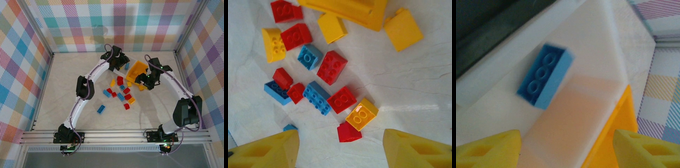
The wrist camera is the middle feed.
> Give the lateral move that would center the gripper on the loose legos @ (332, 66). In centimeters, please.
1.2 cm left
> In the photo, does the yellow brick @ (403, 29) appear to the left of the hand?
No
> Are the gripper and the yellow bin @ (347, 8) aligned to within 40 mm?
No
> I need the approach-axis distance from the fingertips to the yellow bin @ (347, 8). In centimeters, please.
10.8 cm
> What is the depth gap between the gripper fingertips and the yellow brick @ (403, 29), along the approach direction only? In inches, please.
4.0 in
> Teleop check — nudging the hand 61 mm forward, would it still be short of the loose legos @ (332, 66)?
Yes
